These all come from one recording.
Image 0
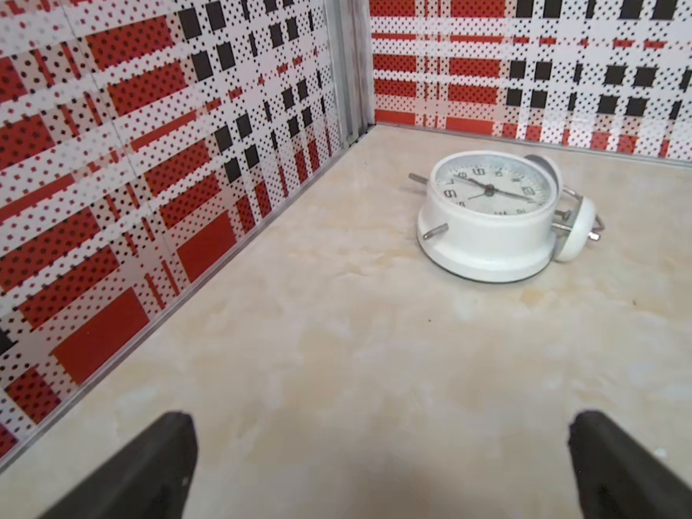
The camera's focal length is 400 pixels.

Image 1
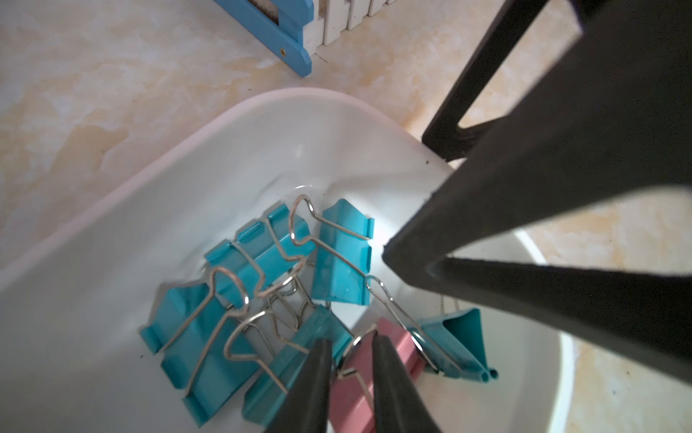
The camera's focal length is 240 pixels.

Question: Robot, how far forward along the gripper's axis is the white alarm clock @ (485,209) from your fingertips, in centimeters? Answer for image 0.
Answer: around 21.2 centimetres

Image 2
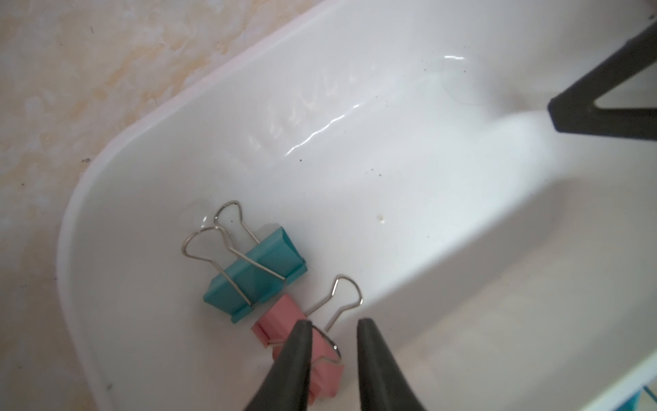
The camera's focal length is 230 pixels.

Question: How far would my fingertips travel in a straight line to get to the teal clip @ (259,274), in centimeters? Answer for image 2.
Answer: around 5.7 centimetres

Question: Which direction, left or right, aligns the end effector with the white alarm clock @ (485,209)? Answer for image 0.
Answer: right

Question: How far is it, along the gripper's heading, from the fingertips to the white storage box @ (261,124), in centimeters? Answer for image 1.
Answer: around 5.5 centimetres

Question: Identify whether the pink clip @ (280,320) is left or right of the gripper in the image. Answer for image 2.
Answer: left

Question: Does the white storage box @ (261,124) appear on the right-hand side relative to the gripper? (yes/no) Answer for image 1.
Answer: no

